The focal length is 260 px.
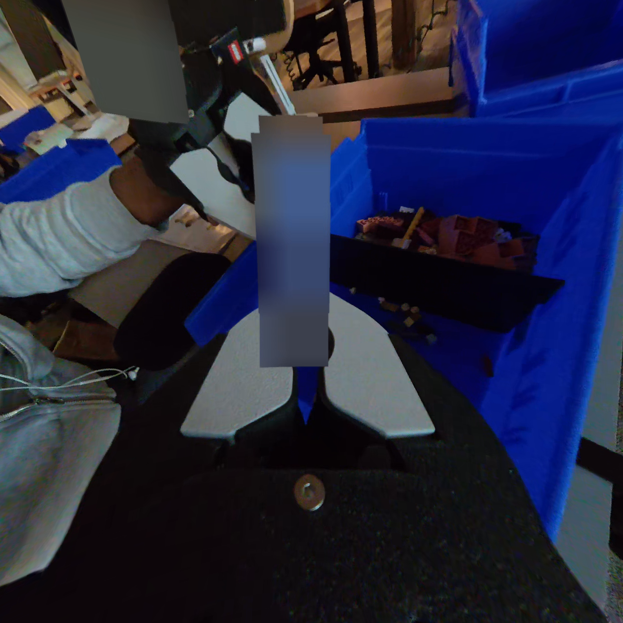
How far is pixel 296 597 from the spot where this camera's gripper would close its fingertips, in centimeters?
11.7

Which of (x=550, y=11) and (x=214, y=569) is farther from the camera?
(x=550, y=11)

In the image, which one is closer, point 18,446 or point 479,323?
point 479,323

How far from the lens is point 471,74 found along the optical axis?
26.5cm

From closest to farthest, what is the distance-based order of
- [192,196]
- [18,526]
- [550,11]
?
[192,196], [18,526], [550,11]

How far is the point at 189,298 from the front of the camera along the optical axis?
0.367m

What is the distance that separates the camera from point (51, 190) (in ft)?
2.294

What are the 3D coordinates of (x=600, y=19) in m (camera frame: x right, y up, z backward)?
(0.403, 0.407, -0.365)

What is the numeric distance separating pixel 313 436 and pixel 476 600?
0.198 metres

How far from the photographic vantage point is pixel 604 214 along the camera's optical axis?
0.157 meters

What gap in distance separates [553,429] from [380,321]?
0.159 m

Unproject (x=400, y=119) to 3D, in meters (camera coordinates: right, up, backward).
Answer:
(0.090, 0.194, -0.264)

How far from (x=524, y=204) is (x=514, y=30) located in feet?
1.197

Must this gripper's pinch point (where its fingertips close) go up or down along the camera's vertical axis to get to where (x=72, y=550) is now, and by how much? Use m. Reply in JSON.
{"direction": "down", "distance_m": 0.052}

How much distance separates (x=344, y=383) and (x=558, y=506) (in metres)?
0.098

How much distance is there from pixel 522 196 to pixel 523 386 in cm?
20.0

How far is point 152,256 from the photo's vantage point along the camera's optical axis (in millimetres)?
475

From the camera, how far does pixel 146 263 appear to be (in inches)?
18.40

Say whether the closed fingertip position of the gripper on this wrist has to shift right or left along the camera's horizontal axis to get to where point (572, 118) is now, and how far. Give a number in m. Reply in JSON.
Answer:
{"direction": "right", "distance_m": 0.202}

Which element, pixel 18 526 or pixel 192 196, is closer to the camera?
pixel 192 196

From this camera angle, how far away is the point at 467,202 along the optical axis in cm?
28.7

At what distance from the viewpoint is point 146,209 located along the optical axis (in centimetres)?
26.7

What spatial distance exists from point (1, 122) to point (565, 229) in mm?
2344

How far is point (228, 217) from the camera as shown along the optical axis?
0.160 metres

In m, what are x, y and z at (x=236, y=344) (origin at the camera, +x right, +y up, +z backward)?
(-0.026, -0.011, -0.089)

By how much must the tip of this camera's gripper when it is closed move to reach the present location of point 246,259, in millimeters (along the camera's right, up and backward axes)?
(-53, 33, -75)

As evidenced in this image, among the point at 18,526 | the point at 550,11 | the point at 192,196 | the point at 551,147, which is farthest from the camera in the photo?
the point at 550,11
